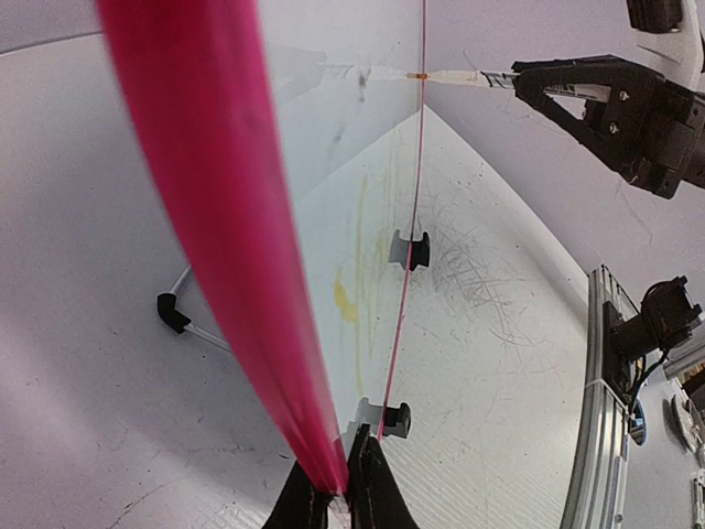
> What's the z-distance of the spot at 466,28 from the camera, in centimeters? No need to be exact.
55 centimeters.
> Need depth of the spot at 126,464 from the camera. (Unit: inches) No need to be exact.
6 inches.
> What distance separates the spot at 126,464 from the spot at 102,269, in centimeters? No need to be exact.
12 centimeters.
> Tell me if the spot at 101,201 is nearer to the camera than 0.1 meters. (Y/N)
N.
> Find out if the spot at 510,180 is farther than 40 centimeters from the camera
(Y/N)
Y.
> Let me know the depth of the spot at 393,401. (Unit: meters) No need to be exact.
0.25 meters.
